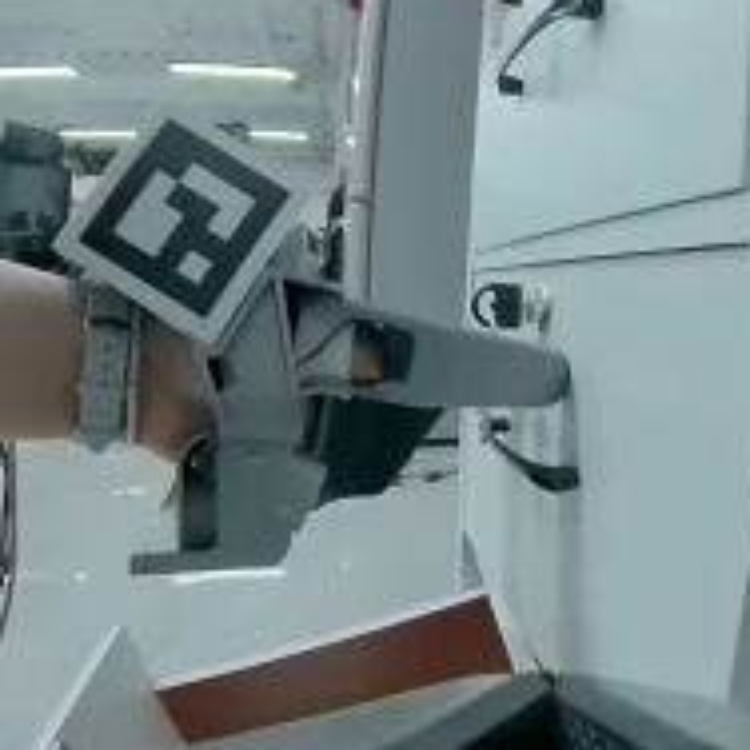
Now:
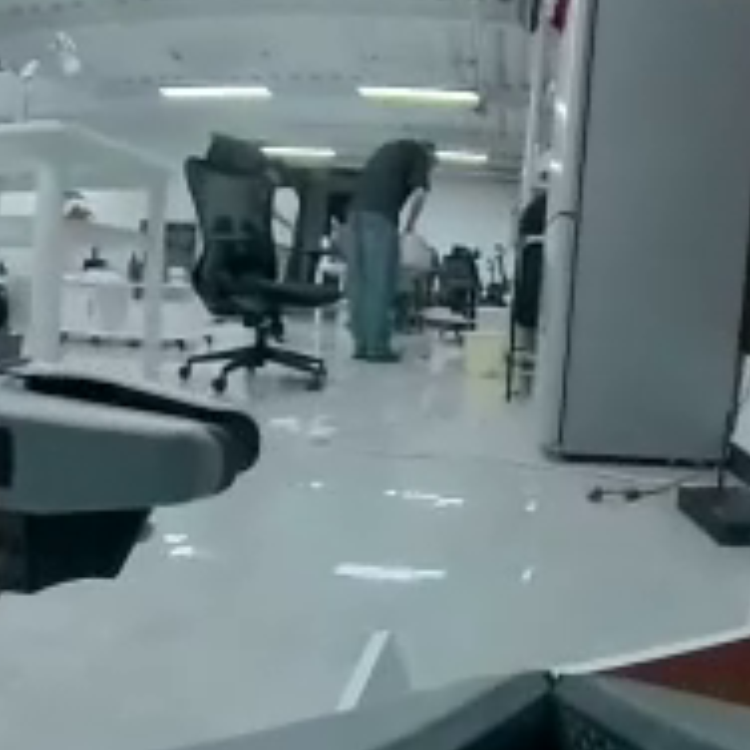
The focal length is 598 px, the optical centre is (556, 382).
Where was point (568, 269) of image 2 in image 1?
[363, 253]
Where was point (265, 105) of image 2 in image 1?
[71, 85]
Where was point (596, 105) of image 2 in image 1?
[386, 87]
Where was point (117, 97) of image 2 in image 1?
out of view
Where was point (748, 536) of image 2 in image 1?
hidden
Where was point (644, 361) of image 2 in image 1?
hidden
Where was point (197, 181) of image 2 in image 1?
out of view
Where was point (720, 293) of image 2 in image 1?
hidden
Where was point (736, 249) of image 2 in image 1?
hidden
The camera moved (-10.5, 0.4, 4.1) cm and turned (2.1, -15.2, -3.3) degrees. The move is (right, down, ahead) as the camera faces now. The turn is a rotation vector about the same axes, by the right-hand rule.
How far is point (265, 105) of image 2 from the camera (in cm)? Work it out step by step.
In image 1: (71, 85)
Lens distortion: too large to triangulate
Depth by eye ≈ 426.9 cm
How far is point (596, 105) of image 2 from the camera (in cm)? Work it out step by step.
In image 1: (386, 87)
Lens distortion: too large to triangulate
Depth by eye ≈ 155.4 cm
